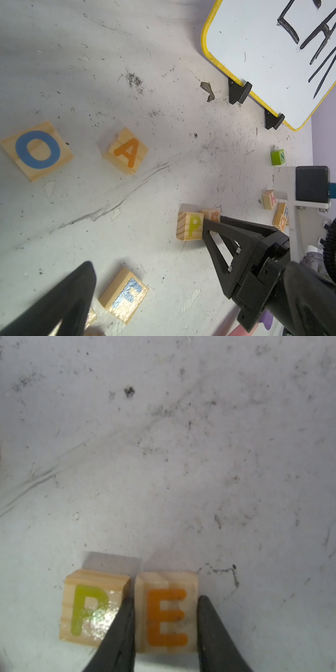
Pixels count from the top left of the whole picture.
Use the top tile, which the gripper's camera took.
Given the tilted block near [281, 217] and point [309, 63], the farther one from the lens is the tilted block near [281, 217].
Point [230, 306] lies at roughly 28 centimeters from the camera.
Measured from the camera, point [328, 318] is 6 centimeters away.
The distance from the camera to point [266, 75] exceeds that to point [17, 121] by 15 centimeters.
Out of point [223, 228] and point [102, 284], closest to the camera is point [102, 284].
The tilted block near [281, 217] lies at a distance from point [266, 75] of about 27 centimeters.
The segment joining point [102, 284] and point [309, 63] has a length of 45 centimeters.
